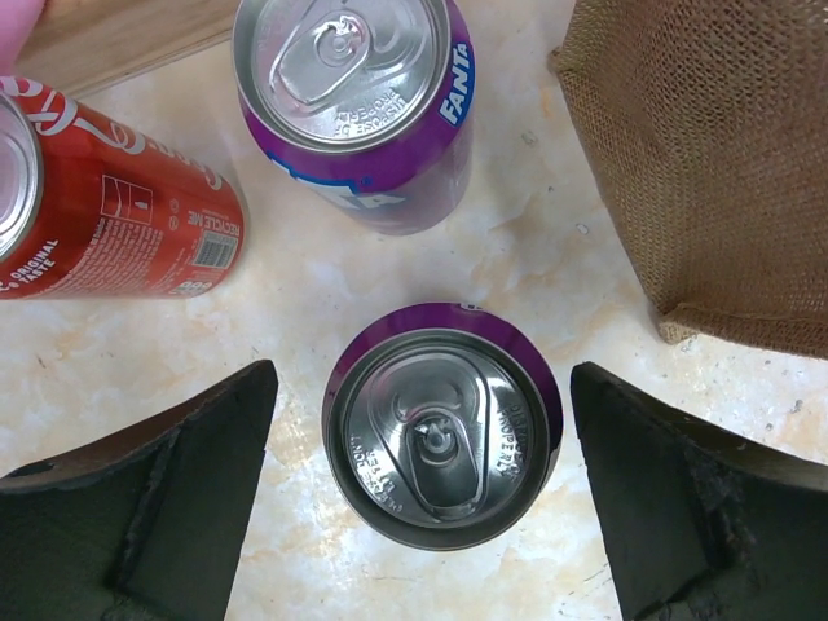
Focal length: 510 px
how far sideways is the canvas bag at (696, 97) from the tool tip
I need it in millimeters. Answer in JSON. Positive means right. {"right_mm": 74}
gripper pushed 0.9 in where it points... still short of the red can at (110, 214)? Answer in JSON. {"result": true}
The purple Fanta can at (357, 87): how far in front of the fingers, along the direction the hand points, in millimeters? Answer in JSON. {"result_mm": 38}
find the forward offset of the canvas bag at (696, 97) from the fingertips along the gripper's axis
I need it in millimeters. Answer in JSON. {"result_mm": 52}
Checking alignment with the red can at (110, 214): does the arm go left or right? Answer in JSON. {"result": "left"}
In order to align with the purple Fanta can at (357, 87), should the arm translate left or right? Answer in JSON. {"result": "left"}
